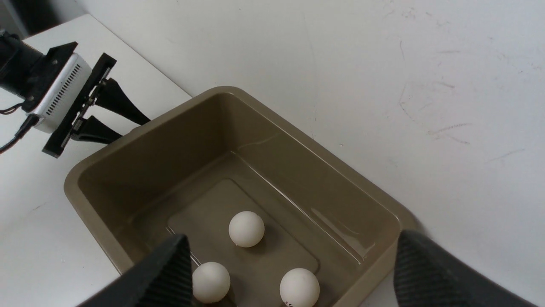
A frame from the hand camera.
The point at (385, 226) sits 15.0 inches from the camera.
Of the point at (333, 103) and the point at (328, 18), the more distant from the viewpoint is the point at (333, 103).
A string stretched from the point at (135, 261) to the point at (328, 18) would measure 10.5 inches.
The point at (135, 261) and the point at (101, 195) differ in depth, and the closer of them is the point at (135, 261).
